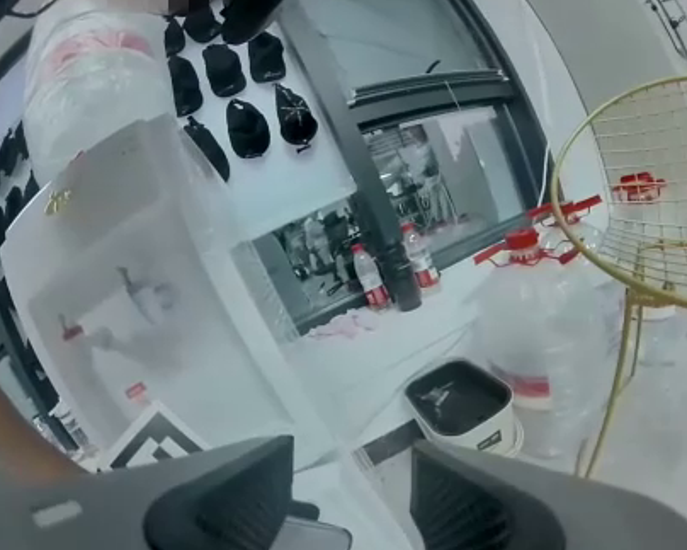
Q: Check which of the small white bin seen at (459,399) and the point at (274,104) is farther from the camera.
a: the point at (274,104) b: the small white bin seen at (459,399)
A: a
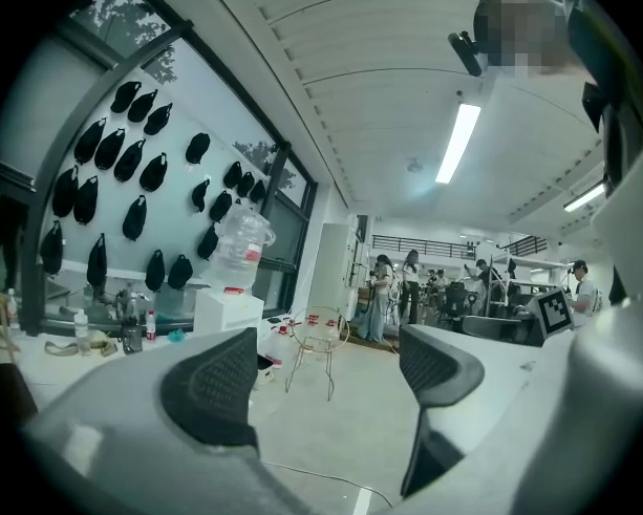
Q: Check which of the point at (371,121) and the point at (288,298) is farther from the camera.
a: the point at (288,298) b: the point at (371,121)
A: a
